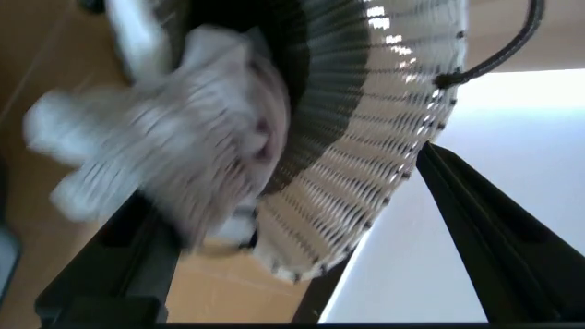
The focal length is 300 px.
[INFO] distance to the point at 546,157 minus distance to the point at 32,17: 18.8 cm
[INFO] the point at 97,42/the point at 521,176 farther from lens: the point at 521,176
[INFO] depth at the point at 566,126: 62.0 cm
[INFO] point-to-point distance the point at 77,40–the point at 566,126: 93.5 cm
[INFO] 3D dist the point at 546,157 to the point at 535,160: 2.0 cm
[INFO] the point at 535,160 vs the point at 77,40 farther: the point at 535,160
